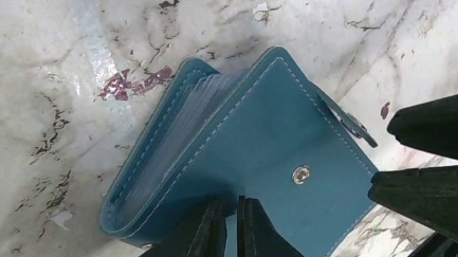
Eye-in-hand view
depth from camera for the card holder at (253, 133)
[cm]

around 14.4 centimetres

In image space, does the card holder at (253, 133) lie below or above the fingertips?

above

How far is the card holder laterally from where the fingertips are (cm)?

0.8 centimetres to the right

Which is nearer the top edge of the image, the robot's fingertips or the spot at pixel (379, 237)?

the robot's fingertips

